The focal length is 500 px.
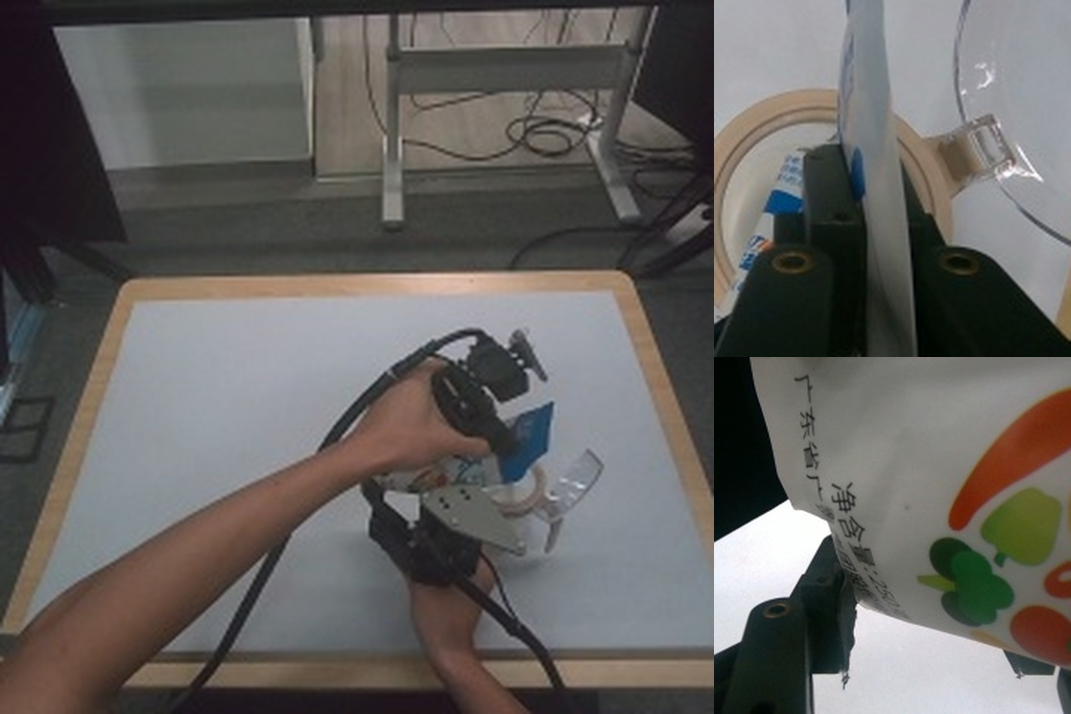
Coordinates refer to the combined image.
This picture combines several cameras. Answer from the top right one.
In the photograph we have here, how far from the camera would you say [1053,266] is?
27.9 centimetres

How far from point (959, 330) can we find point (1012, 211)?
0.22 m

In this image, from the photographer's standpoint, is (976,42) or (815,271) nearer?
(815,271)

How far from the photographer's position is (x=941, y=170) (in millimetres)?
160

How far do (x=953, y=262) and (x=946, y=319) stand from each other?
0.01 meters

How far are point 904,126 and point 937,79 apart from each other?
0.13 m

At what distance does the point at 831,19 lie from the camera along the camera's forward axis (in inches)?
10.13

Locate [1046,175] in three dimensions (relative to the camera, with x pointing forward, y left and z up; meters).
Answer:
(0.283, -0.081, 0.001)

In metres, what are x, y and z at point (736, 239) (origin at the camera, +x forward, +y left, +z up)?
(0.138, 0.045, -0.018)

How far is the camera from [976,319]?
0.221 ft

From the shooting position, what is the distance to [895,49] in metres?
0.27

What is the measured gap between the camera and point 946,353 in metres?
0.07

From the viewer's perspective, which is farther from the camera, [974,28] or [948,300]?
[974,28]

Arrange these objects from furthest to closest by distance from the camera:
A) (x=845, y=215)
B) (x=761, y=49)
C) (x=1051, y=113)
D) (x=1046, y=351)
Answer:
(x=1051, y=113), (x=761, y=49), (x=845, y=215), (x=1046, y=351)

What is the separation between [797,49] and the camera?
0.25 meters

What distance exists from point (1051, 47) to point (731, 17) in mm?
176

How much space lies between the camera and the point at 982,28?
0.13 m

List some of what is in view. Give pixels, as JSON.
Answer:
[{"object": "white-and-blue packet", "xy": [868, 71]}]
